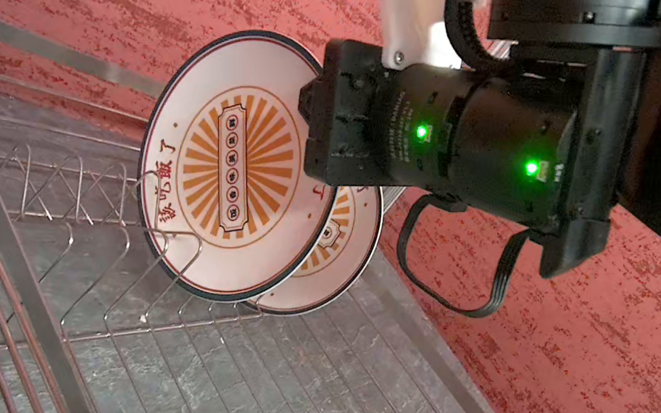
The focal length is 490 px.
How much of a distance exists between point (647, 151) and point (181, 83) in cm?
32.1

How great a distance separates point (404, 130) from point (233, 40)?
0.648 ft

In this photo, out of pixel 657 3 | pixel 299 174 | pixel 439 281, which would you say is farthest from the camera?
pixel 439 281

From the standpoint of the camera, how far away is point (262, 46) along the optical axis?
0.37 m

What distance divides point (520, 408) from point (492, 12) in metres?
0.71

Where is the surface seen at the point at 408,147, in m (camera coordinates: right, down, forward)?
(0.037, -0.025, 0.230)

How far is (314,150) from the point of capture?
0.25m

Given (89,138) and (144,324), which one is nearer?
(144,324)

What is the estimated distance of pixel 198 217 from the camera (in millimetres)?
375

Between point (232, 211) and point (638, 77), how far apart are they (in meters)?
0.27

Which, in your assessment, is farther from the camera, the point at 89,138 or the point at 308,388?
the point at 89,138

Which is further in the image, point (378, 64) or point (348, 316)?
point (348, 316)

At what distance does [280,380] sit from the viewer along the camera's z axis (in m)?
0.44

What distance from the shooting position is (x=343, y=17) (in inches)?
26.51

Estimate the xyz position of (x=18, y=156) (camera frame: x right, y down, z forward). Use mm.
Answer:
(-269, -38, 445)

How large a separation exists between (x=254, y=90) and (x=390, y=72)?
15.1cm

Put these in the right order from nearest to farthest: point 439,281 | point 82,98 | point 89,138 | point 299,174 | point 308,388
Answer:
1. point 299,174
2. point 308,388
3. point 89,138
4. point 82,98
5. point 439,281

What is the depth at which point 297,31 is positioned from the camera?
2.138 feet

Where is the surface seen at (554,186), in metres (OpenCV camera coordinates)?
(0.083, -0.006, 0.177)

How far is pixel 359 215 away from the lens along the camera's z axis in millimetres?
459

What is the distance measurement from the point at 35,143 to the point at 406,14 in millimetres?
382

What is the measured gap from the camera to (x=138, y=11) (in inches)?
21.37

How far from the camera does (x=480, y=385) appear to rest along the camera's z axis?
796mm
